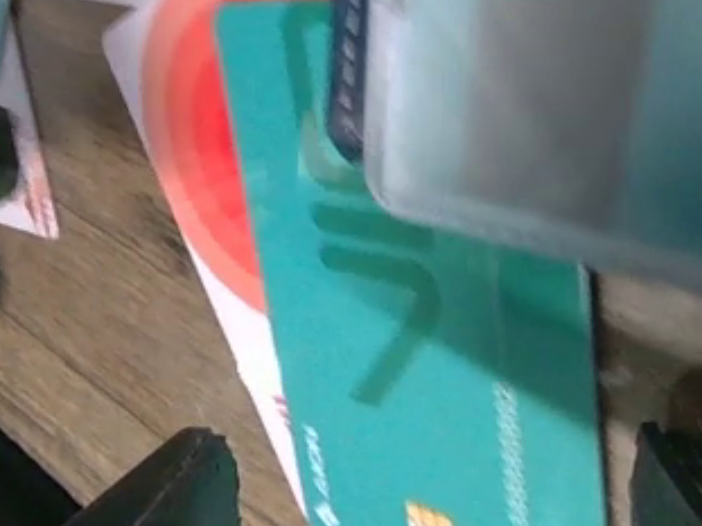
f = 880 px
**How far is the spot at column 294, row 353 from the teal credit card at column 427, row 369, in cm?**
2.6 centimeters

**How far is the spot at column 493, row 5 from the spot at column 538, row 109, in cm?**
0.8 centimeters

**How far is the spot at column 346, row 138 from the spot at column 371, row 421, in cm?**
4.4 centimeters

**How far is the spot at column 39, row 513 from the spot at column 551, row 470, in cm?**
18.2 centimeters

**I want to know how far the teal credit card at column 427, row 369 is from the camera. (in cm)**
11.6 centimeters

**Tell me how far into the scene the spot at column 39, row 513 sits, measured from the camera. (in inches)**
9.8 inches

